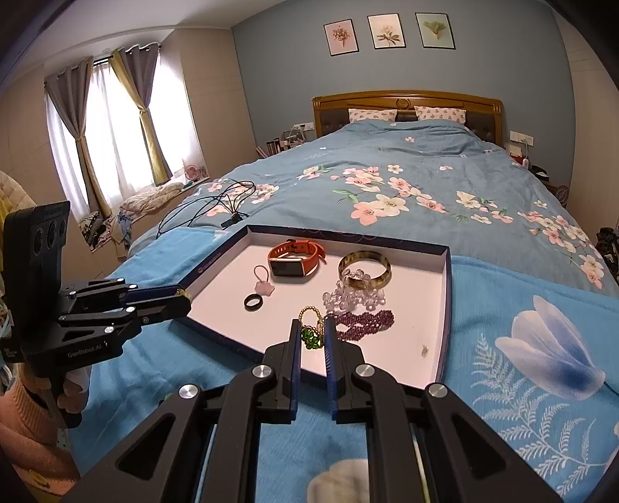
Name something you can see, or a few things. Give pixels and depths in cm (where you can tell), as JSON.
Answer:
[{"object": "shallow navy tray", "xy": [447, 293], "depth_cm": 19.6}, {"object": "purple bead bracelet", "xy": [363, 321]}, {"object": "brown bangle", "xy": [365, 267]}, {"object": "orange watch", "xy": [294, 258]}, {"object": "pink charm", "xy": [264, 287], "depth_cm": 27.2}]

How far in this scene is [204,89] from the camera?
1808 mm

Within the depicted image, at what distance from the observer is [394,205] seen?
0.53 m

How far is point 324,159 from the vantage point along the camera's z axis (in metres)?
0.95

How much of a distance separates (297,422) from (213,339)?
0.387 ft

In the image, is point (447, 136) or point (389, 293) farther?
point (447, 136)

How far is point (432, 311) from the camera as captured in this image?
0.689ft

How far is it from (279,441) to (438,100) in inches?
88.07

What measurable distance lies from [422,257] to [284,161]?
1.15 metres

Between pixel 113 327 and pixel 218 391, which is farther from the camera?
pixel 113 327

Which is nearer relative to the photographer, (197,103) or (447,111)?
(447,111)

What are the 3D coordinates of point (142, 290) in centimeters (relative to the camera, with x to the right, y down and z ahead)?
(-14.0, 1.9, 16.1)

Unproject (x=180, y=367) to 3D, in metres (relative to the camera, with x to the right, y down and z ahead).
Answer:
(-0.134, 0.102, 0.202)

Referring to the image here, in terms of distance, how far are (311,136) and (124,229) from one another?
6.738 ft

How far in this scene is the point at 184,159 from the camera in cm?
226.3

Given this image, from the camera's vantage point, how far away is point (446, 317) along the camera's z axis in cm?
17.6

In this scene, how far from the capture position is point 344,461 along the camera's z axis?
12.1cm

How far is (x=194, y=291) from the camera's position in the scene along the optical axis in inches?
11.28
